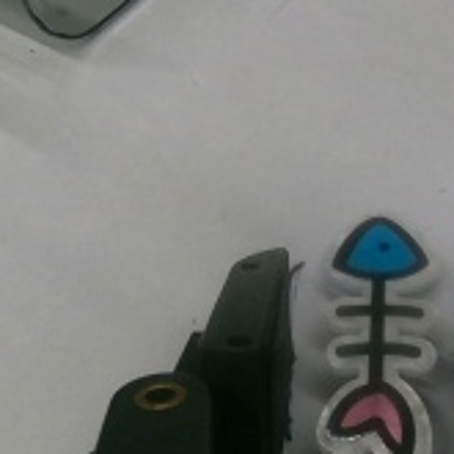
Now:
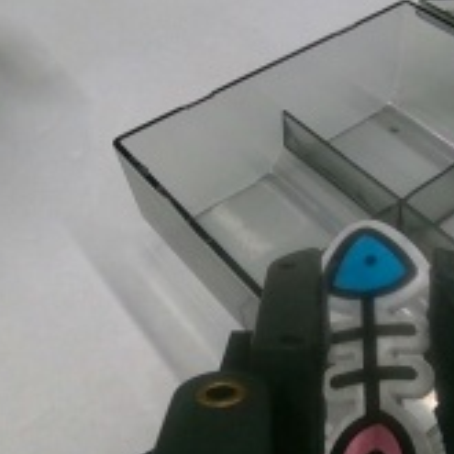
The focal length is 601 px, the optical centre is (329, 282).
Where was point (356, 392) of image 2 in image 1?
moved
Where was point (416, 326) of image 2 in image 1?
moved
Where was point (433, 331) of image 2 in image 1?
on the gripper
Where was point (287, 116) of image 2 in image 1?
out of view
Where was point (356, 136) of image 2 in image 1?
out of view
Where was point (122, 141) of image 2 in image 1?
out of view
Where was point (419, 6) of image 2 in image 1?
out of view
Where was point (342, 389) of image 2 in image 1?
moved
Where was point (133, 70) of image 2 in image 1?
out of view
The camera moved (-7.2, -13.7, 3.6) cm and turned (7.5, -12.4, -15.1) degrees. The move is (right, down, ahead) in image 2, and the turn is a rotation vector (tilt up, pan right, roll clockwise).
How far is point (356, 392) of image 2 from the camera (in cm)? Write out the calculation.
In image 1: it moved, so can't triangulate
Depth by eye ≈ 8.5 cm
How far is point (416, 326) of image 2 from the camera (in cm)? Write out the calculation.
In image 1: it moved, so can't triangulate
Depth by eye ≈ 9.1 cm
